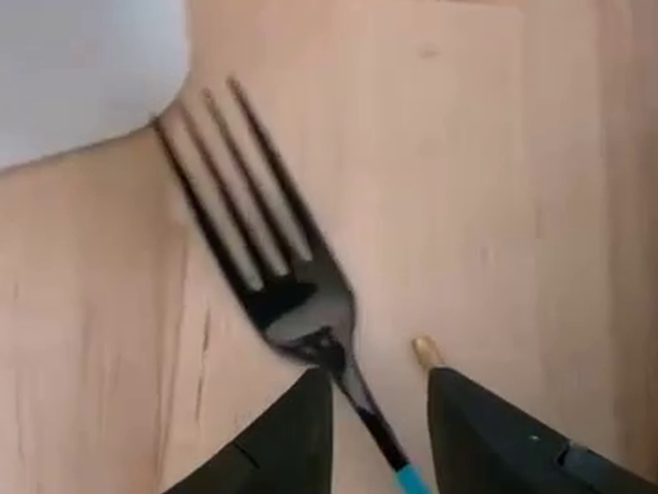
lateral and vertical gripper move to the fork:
1.8 centimetres left, 0.2 centimetres up
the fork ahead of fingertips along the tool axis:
3.8 centimetres
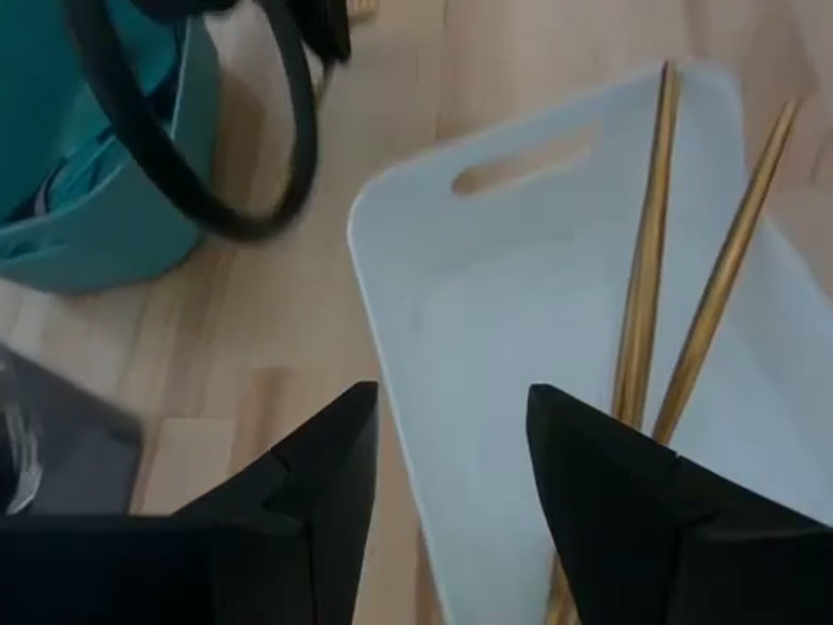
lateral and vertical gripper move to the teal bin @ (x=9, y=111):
26.0 centimetres left, 5.8 centimetres up
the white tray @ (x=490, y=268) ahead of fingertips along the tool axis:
16.2 centimetres
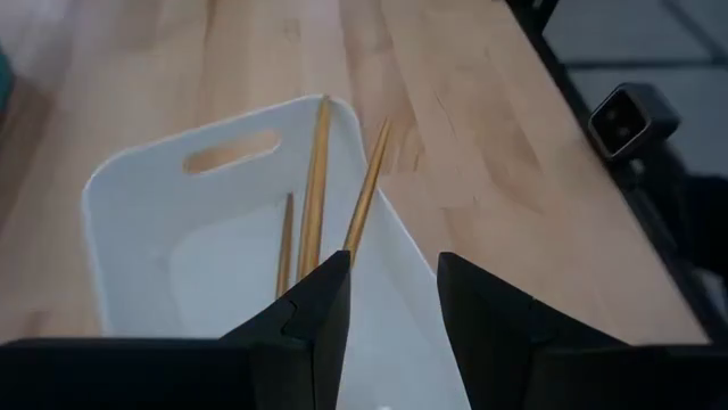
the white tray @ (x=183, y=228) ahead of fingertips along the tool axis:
12.2 centimetres
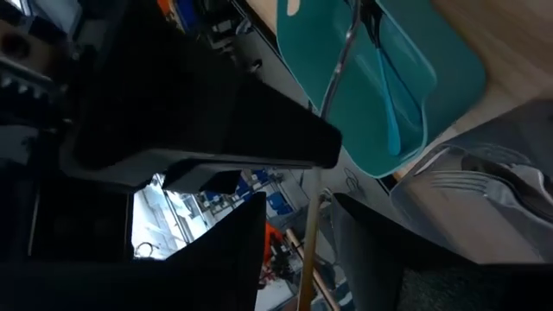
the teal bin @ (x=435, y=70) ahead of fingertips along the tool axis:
10.4 centimetres
